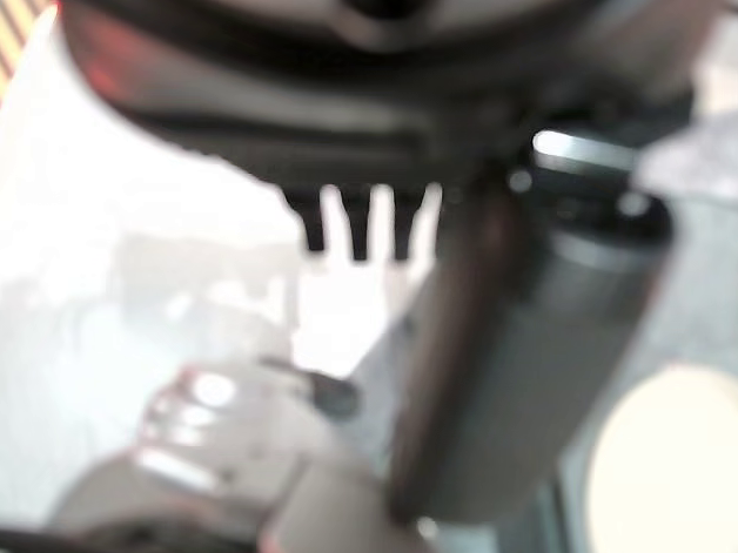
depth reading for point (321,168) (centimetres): 6.4
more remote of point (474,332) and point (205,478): point (205,478)
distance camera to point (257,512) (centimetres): 13.8
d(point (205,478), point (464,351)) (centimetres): 14.7
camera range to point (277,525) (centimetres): 13.0
